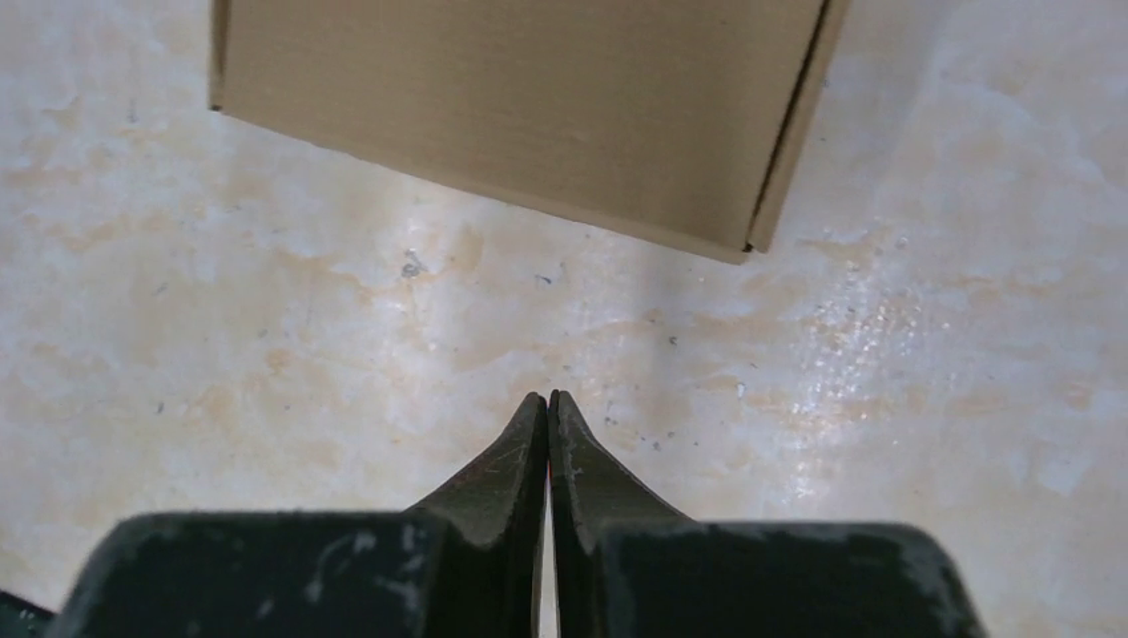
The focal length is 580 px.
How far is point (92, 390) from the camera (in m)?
0.307
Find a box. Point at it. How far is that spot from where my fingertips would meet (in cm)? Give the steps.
Where the fingertips would meet: pixel (549, 402), depth ~ 14.9 cm
Box: pixel (604, 112), depth ~ 15.4 cm
Forward = object depth - fingertip depth = 15.4 - 14.9 = 0.5 cm
Right of the fingertips ~ 1.5 cm
Down from the fingertips ~ -7.7 cm
Total distance = sqrt(forward**2 + right**2 + down**2) = sqrt(0.5**2 + 1.5**2 + (-7.7)**2) = 7.9 cm
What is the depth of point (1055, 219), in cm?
17.4
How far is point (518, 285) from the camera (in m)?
0.226
